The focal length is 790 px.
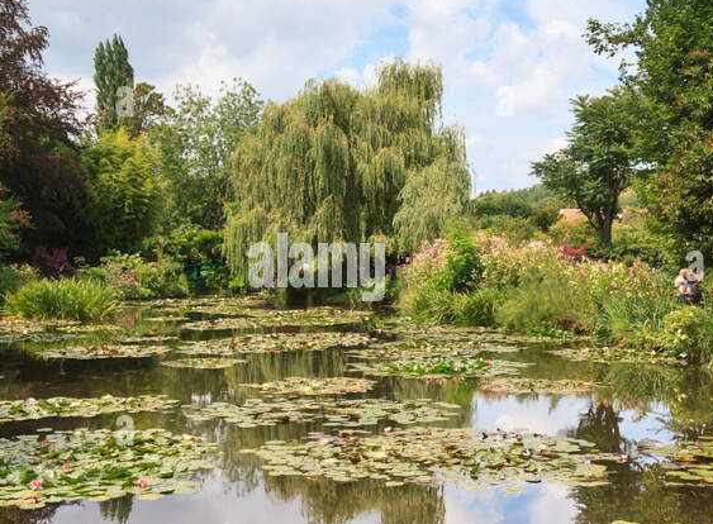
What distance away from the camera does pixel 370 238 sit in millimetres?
21654

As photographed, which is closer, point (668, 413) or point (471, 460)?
point (471, 460)

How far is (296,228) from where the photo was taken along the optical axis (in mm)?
21387

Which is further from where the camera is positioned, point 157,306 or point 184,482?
point 157,306

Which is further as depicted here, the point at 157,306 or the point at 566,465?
the point at 157,306

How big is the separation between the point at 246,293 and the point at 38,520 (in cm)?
2642

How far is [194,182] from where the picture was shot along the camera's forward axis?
137ft

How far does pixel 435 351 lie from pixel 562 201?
3111 cm

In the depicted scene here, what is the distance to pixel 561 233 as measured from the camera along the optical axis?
30.9 metres

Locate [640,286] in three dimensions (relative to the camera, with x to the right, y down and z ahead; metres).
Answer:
(5.10, 0.49, 14.67)

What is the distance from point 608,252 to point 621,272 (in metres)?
10.1

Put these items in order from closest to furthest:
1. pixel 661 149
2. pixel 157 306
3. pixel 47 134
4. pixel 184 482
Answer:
pixel 184 482 → pixel 661 149 → pixel 157 306 → pixel 47 134

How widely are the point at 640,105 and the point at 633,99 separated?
1.14m

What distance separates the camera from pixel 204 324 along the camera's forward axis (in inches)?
725

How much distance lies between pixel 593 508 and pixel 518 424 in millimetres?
2554

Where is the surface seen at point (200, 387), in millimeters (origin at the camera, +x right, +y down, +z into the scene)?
(-1913, 1553, 9537)

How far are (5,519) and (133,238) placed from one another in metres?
29.7

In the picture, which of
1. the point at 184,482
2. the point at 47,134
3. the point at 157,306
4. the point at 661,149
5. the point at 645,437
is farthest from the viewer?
the point at 47,134

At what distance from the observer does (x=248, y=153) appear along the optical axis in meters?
22.7

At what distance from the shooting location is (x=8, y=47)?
27.6 meters

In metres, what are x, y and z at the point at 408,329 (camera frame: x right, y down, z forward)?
(1.06, 1.45, 16.61)

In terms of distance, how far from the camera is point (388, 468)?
5.66 m

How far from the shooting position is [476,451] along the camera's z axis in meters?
6.21
